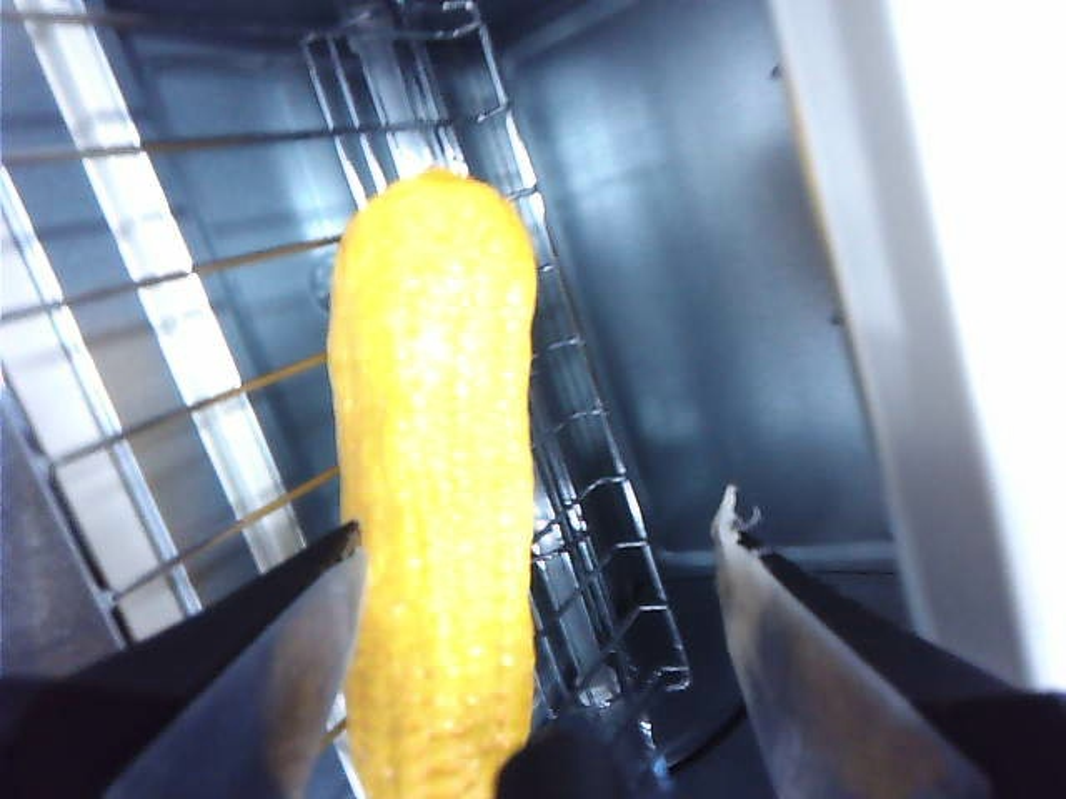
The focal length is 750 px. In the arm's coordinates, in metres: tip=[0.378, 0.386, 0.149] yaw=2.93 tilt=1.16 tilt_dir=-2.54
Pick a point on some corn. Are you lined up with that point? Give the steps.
Corn: pixel (435, 483)
Spot straight below the gripper: (545, 542)
Error right in the image ≈ -0.006 m
Error up in the image ≈ 0.012 m
Image right, in the arm's axes = (cos(yaw), sin(yaw)) = (cos(2.93), sin(2.93)) = (-0.978, 0.210)
Image up, in the arm's axes = (-sin(yaw), cos(yaw)) = (-0.210, -0.978)
Move = error right × image right + error up × image up = -0.006 × (-0.978, 0.210) + 0.012 × (-0.210, -0.978) = (0.003, -0.013) m
New position = tip + move = (0.378, 0.386) + (0.003, -0.013) = (0.381, 0.373) m
Distance to move = √(0.003² + (-0.013)²) = 0.013 m
Lined up (within 0.02 m)? 0.013 < 0.02, so yes
